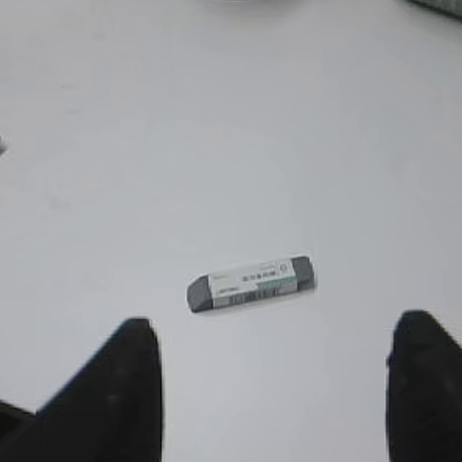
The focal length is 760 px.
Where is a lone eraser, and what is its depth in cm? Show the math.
Location: (251, 283)
Edge pixels: (188, 298), (314, 270)
Size in pixels = √((314 − 188)² + (298 − 270)²) = 129 px
Real size ≈ 6.4 cm
Distance from the camera = focal length × real size ÷ size in pixels = 760 × 6.4 ÷ 129 = 37.7 cm
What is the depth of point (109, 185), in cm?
42.5
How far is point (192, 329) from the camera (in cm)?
37.3
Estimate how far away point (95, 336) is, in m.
0.371
